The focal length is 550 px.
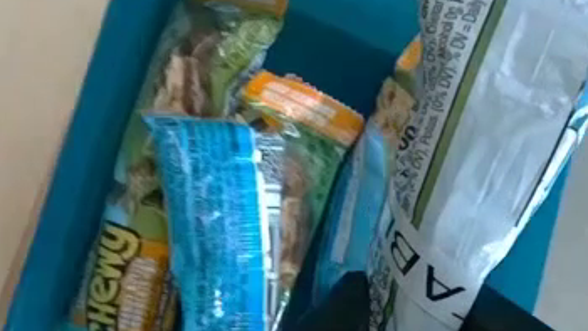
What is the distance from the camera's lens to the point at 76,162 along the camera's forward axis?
0.164 m

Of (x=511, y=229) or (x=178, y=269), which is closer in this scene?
(x=511, y=229)

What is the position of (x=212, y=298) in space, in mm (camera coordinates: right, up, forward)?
(-20, -33, 136)

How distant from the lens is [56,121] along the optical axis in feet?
0.546

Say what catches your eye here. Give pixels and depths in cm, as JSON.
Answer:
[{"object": "wrapper", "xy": [414, 321], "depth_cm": 8.5}, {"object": "granola bar", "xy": [511, 81], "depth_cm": 8.0}]

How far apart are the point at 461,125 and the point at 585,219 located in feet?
4.783

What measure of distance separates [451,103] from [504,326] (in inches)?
1.36

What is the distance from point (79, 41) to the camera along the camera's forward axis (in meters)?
0.169

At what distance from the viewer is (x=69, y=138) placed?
0.165 meters

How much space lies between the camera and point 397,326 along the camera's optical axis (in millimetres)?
87

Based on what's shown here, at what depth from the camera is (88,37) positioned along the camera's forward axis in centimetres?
17.0

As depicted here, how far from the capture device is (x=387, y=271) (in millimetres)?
90

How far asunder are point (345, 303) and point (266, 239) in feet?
0.186

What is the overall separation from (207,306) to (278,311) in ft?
0.059

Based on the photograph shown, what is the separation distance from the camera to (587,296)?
52.49 inches

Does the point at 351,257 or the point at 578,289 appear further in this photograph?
the point at 578,289

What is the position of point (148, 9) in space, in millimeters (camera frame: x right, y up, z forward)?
(-43, 47, 173)

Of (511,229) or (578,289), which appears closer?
(511,229)
